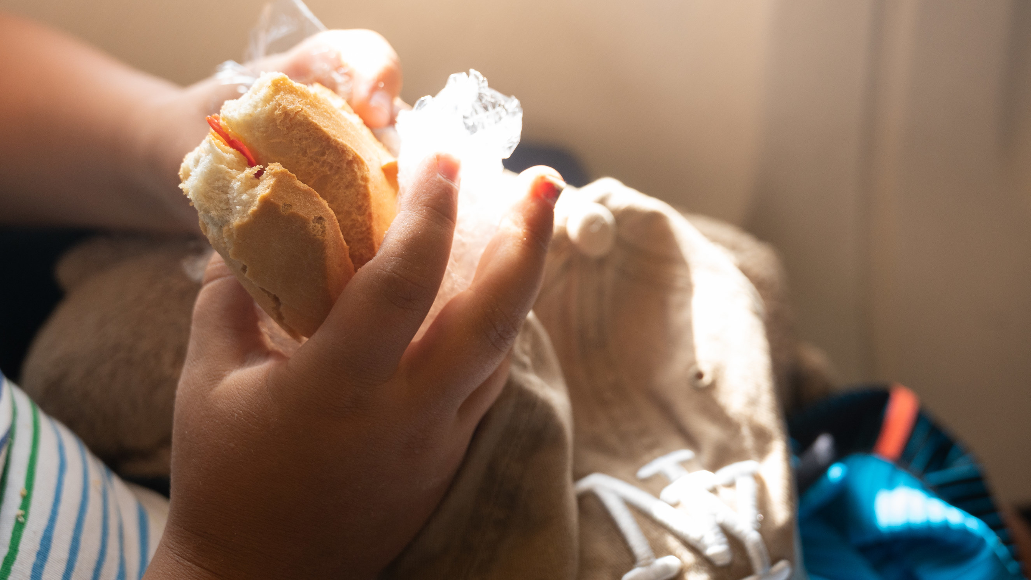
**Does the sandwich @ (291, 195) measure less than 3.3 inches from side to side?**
yes

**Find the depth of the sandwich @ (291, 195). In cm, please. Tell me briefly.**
The sandwich @ (291, 195) lies at roughly 23.7 centimetres from the camera.

